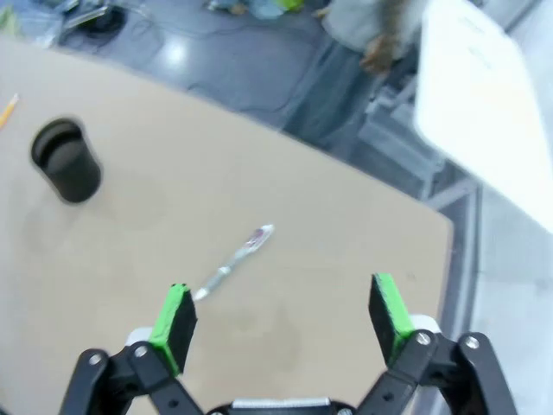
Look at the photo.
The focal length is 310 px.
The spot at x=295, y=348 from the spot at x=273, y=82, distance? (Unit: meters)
roughly 1.636 meters
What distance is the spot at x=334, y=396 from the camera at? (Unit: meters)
0.385 meters, roughly.
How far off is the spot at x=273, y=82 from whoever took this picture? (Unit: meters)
1.730 meters from the camera.
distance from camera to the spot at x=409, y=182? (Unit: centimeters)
173.1 centimeters, roughly.
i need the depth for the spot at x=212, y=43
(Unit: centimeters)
The depth is 173.2 centimeters.
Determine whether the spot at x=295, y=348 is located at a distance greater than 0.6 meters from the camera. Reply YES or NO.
NO
